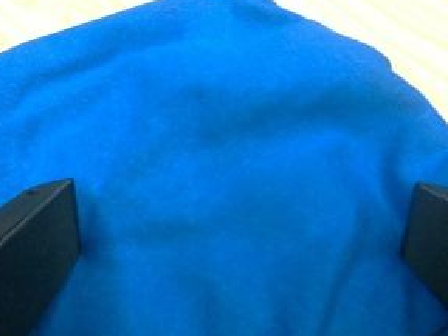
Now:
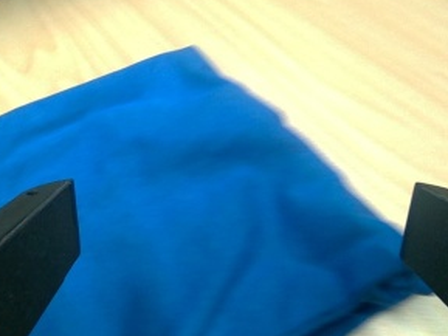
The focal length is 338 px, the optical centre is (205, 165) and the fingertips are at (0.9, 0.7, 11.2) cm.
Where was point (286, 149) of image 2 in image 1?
[391, 105]
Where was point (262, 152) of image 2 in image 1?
[354, 107]
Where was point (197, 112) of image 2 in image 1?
[264, 53]
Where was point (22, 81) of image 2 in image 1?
[23, 13]
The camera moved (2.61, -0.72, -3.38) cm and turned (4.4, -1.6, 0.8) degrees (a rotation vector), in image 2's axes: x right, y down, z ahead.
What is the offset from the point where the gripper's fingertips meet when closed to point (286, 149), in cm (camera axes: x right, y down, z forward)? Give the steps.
Match in image 1: (391, 105)
Lens distortion: small
With the camera's turn undone = (391, 105) rotated by (-4.4, 1.6, -0.8) degrees = (401, 128)
Shift in x = 401 − 286 = 115 px
Pixels from centre = 401 − 205 = 196 px
Depth = (focal length × move right − pixels from centre × move ahead) ÷ shift = (338 × 2.61 − 196 × (-3.38)) ÷ 115 = (882.18 − (-662.48)) ÷ 115 = 1544.66 ÷ 115 = 13.4 cm
Right of the camera = (x − centre x) × depth ÷ focal length = (286 − 205) × 13.4 ÷ 338 = 3.2 cm
Down from the camera = (y − centre y) × depth ÷ focal length = (149 − 165) × 13.4 ÷ 338 = -0.6 cm
From the fingertips = (right, down, depth) − fingertips = (3.2, -0.6, 13.4) − (0.9, 0.7, 11.2) = (2.3, -1.3, 2.2) cm
Between the fingers? no
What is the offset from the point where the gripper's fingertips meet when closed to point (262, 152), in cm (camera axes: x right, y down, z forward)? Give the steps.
Match in image 1: (354, 107)
Lens distortion: small
With the camera's turn undone = (354, 107) rotated by (-4.4, 1.6, -0.8) degrees = (363, 131)
Shift in x = 363 − 262 = 101 px
Pixels from centre = 363 − 205 = 158 px
Depth = (focal length × move right − pixels from centre × move ahead) ÷ shift = (338 × 2.61 − 158 × (-3.38)) ÷ 101 = (882.18 − (-534.04)) ÷ 101 = 1416.22 ÷ 101 = 14.0 cm
Right of the camera = (x − centre x) × depth ÷ focal length = (262 − 205) × 14.0 ÷ 338 = 2.4 cm
Down from the camera = (y − centre y) × depth ÷ focal length = (152 − 165) × 14.0 ÷ 338 = -0.5 cm
From the fingertips = (right, down, depth) − fingertips = (2.4, -0.5, 14.0) − (0.9, 0.7, 11.2) = (1.5, -1.2, 2.8) cm
Between the fingers? no
